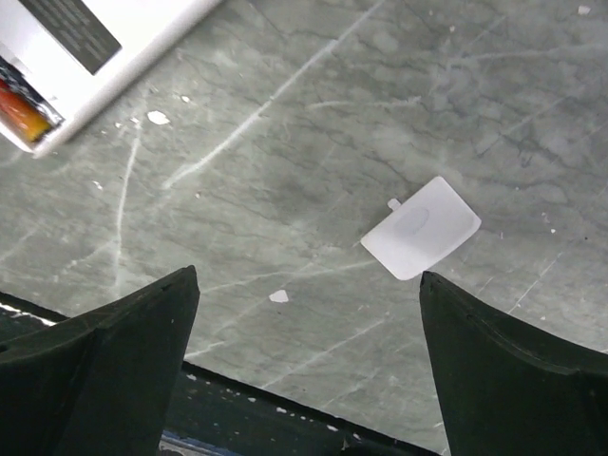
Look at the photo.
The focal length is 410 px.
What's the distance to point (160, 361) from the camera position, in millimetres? 118 millimeters
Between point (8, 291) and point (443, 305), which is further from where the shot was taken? point (8, 291)
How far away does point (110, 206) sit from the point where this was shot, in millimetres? 200 millimeters
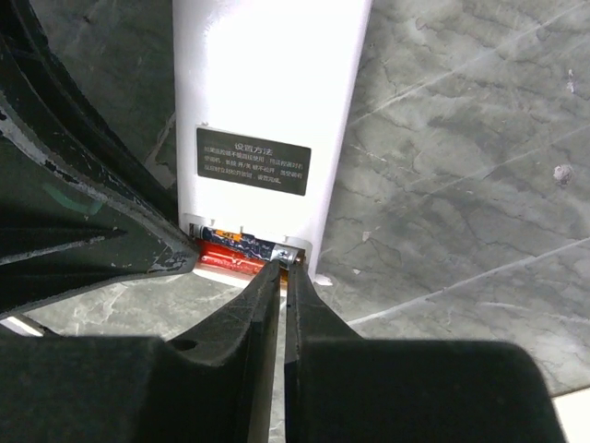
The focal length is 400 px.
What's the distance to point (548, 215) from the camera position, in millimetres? 137 millimeters
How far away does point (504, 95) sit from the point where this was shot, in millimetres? 121 millimeters
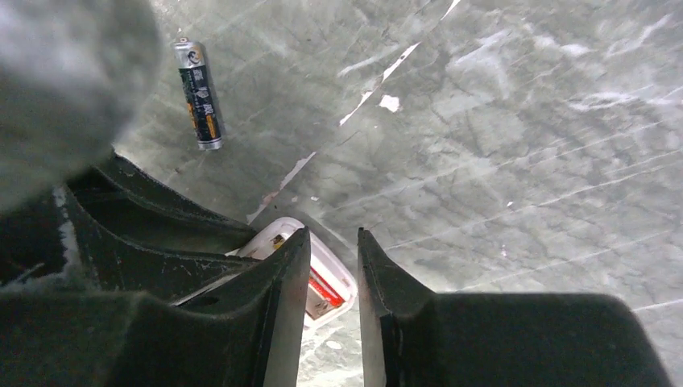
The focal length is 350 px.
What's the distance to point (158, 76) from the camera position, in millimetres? 142 millimeters
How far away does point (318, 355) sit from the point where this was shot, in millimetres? 209 millimeters
